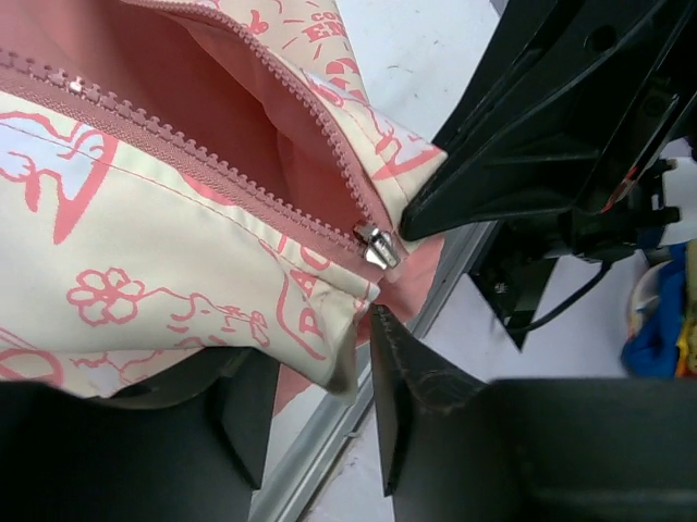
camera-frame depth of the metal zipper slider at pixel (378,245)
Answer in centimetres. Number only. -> 13.8
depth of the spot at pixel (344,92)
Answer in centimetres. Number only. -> 13.9
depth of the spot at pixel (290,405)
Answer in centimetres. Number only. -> 30.6
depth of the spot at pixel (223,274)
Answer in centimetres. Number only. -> 10.8
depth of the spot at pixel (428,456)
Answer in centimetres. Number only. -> 5.3
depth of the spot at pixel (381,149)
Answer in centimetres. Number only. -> 13.5
